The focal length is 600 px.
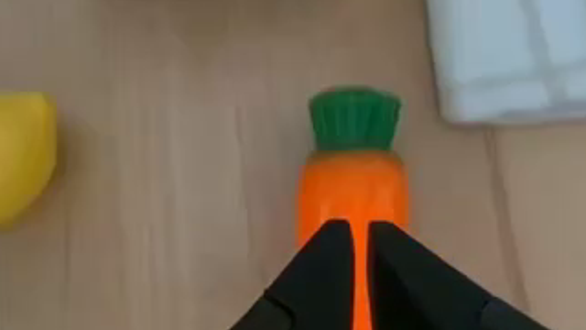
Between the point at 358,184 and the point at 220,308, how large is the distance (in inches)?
2.78

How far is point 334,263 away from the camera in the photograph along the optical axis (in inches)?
3.39

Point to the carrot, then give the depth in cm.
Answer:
(350,187), 18.9 cm

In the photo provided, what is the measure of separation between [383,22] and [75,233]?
0.141m

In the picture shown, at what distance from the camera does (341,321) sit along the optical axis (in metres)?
0.069

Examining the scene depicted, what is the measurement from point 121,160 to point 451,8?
0.135 metres

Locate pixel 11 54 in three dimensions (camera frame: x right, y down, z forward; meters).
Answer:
(-0.108, -0.042, 0.228)

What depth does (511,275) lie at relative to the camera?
8.56 inches

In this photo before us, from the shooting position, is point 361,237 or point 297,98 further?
point 297,98

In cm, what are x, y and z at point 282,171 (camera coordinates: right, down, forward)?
(-0.4, 0.2, 22.2)

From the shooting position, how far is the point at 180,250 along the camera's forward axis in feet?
0.717

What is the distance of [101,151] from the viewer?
223 millimetres

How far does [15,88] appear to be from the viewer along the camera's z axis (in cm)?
22.6

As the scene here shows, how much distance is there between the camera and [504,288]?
8.54 inches

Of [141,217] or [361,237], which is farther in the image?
[141,217]

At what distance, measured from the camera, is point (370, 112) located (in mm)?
196
